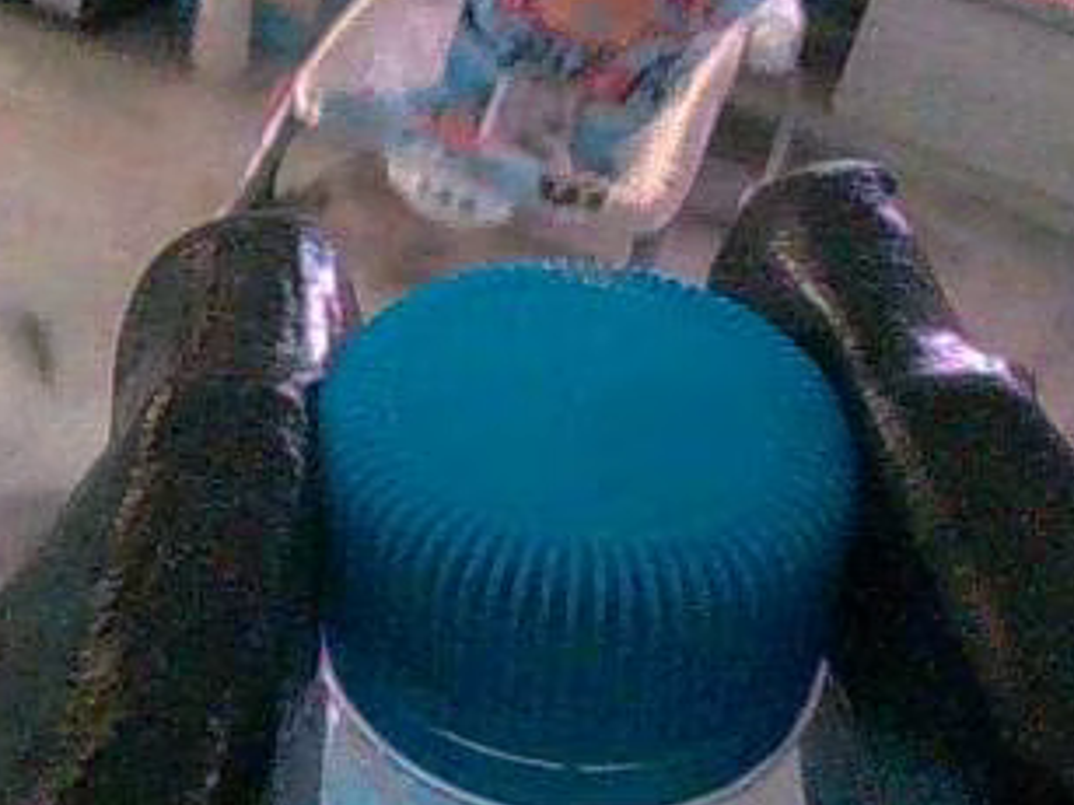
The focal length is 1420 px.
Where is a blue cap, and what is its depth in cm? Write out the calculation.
Location: (589, 474)
Edge pixels: (330, 542), (844, 542)
Span in the image = 844 - 330 = 514 px
Real span: about 2.7 cm
Distance from the camera = focal length * real span / span in the image = 1420 * 2.7 / 514 = 7.5 cm
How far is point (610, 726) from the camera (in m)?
0.07
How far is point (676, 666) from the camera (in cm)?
7.0
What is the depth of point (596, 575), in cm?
6.8
